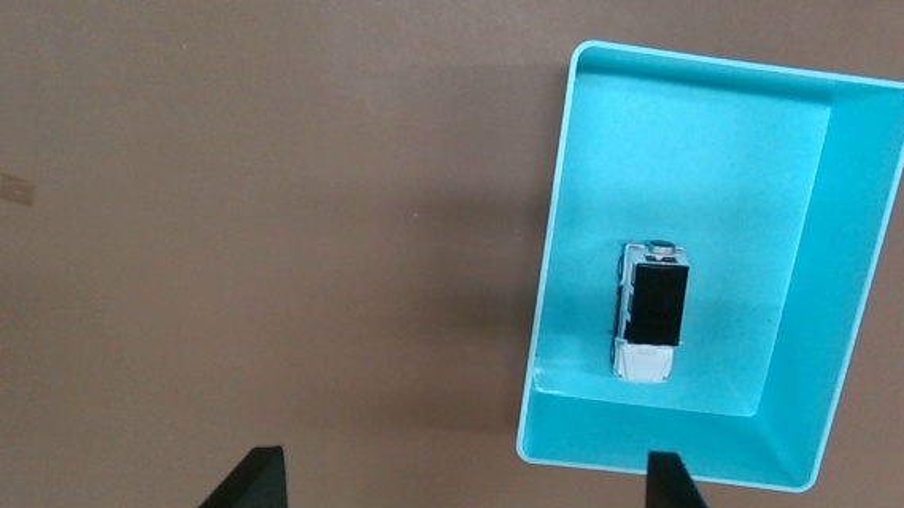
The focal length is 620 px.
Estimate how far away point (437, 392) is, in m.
0.577
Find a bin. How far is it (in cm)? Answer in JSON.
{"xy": [866, 259], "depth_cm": 44.5}
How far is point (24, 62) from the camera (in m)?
0.511
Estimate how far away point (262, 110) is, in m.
0.519
